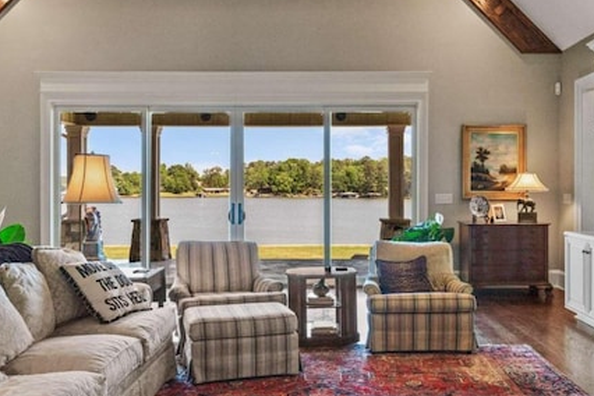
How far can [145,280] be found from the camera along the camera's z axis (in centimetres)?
453

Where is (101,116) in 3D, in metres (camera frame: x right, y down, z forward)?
(-2.19, -0.92, 7.10)

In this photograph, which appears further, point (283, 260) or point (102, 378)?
point (283, 260)

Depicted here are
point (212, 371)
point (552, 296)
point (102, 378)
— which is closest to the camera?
point (102, 378)

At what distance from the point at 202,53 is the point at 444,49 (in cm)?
269

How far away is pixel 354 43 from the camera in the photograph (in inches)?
272

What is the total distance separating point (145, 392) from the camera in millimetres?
3430

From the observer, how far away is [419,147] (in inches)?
273

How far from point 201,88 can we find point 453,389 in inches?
177

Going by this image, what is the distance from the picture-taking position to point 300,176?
7096 mm

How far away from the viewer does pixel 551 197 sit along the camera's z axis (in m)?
6.95

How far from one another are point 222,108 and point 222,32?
2.73ft

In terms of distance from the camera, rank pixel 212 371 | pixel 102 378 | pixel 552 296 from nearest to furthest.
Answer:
pixel 102 378 → pixel 212 371 → pixel 552 296

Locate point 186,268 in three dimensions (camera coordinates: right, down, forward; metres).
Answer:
(-0.83, 0.53, 4.76)

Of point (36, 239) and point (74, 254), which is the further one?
point (36, 239)

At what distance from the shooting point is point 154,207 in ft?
23.4

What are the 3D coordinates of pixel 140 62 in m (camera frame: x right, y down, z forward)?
(-1.73, -1.51, 6.98)

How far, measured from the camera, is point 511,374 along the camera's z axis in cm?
397

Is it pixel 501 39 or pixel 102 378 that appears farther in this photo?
pixel 501 39

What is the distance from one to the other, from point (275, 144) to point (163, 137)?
49.4 inches

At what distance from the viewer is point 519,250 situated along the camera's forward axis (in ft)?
21.4

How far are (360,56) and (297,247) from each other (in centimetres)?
227

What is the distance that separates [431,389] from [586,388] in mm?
951
